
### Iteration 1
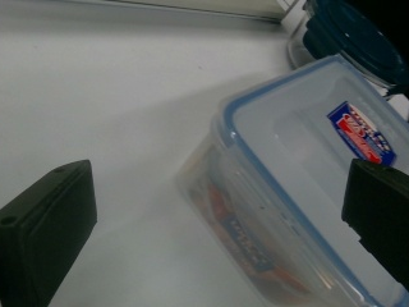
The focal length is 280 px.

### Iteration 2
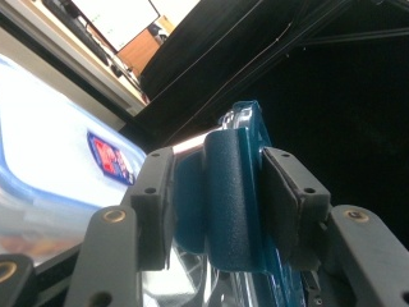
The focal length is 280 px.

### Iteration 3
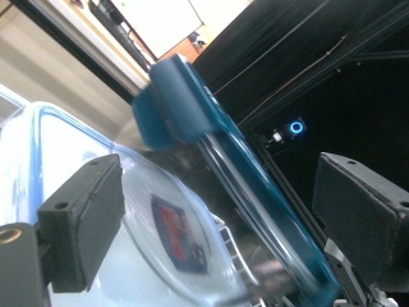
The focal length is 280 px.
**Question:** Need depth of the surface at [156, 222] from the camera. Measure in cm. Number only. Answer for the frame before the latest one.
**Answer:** 7.5

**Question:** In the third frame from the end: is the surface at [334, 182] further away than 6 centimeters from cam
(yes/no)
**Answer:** yes

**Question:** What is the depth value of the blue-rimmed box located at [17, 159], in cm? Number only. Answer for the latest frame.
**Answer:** 10.7

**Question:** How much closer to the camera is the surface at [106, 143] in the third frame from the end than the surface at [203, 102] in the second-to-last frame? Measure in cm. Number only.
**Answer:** 118.9

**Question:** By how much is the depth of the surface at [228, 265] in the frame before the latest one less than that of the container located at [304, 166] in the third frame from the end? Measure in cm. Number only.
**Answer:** 5.5

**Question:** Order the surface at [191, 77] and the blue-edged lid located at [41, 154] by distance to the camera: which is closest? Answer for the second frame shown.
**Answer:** blue-edged lid located at [41, 154]

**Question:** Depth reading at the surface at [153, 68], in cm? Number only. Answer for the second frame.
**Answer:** 190.4

